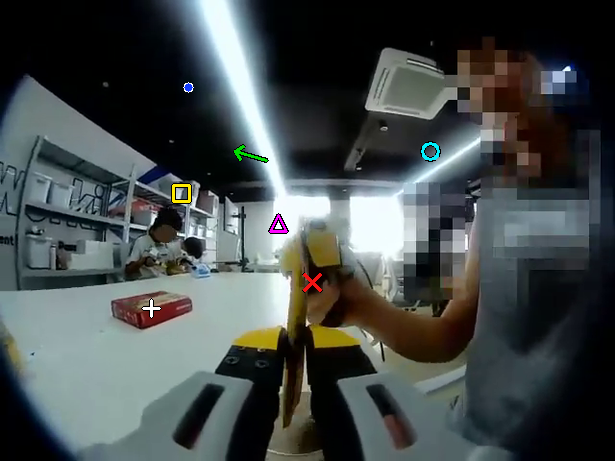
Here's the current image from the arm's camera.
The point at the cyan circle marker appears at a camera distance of 9.6 ft.
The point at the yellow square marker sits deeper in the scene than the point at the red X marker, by 9.4 ft.
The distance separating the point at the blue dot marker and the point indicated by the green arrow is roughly 5.4 ft.
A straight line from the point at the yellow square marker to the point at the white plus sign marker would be 10.9 ft long.
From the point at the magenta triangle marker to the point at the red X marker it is 16.3 ft.
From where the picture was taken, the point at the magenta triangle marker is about 16.9 ft away.
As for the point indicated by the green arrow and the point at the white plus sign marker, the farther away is the point indicated by the green arrow.
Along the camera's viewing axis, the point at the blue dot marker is 5.2 ft out.
